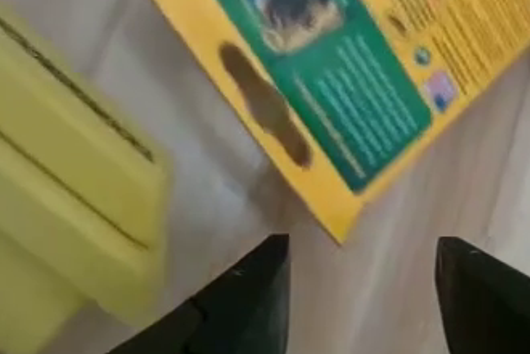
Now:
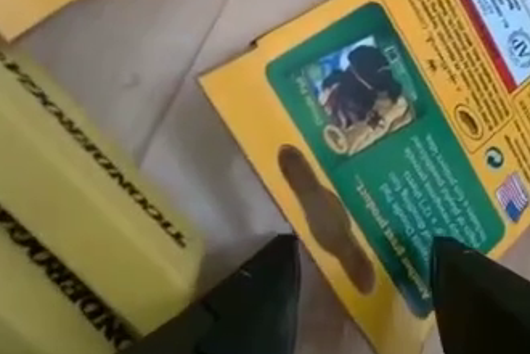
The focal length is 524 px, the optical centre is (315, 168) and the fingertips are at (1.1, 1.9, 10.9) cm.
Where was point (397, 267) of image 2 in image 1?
[333, 149]
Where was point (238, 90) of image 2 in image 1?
out of view
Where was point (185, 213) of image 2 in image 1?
[142, 103]
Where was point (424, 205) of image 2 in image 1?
[358, 98]
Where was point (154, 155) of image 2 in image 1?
[112, 53]
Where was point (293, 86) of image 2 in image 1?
out of view
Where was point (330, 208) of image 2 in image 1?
[270, 99]
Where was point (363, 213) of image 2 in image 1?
[302, 103]
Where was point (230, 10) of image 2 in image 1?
out of view
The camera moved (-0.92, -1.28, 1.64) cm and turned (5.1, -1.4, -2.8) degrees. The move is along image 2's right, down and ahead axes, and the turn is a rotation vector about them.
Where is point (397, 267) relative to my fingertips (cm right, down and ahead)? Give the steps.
In image 1: (333, 149)
Lens distortion: small
With the camera's turn undone = (333, 149) rotated by (-5.1, 1.4, 2.8) degrees = (346, 197)
Disparity in y = 197 - 267 = -70 px
Pixels from centre = 197 - 168 = 29 px
Depth = (focal length * move down - pixels from centre * move ahead) / disparity = (524 * (-1.28) - 29 * 1.64) / (-70) = (-670.72 - 47.56) / (-70) = -718.28 / (-70) = 10.3 cm
Right of the camera = (x - centre x) * depth / focal length = (397 - 315) * 10.3 / 524 = 1.6 cm
Down from the camera = (y - centre y) * depth / focal length = (267 - 168) * 10.3 / 524 = 1.9 cm
Offset = (right, down, depth) - fingertips = (1.6, 1.9, 10.3) - (1.1, 1.9, 10.9) = (0.5, 0.0, -0.6) cm
Between the fingers? yes
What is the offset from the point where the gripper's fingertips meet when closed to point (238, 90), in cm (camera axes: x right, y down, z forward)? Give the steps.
In image 1: out of view, so can't triangulate
Estimated depth ≈ 9.3 cm
Right of the camera = (x - centre x) * depth / focal length = (238 - 315) * 9.3 / 524 = -1.4 cm
Down from the camera = (y - centre y) * depth / focal length = (90 - 168) * 9.3 / 524 = -1.4 cm
Offset = (right, down, depth) - fingertips = (-1.4, -1.4, 9.3) - (1.1, 1.9, 10.9) = (-2.5, -3.3, -1.6) cm
Between the fingers? no
